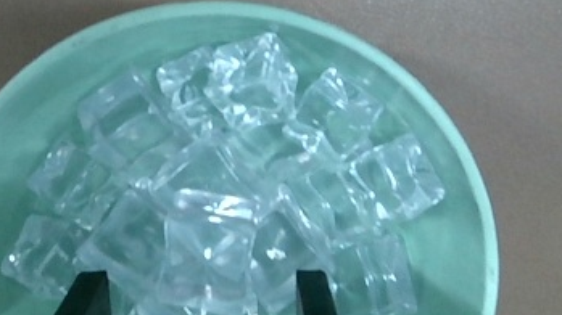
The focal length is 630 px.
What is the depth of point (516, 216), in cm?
19.8
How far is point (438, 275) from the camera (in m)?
0.160
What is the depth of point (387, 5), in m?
0.189
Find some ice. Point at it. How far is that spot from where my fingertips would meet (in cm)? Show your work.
Where the fingertips would meet: at (200, 303), depth ≈ 16.4 cm
Ice: at (393, 171), depth ≈ 16.1 cm
Ahead = object depth − fingertip depth = 16.1 − 16.4 = -0.3 cm
Right of the fingertips ≈ 5.0 cm
Down from the fingertips ≈ -3.5 cm
Total distance = √(ahead² + right² + down²) = √((-0.3)² + 5.0² + (-3.5)²) = 6.1 cm
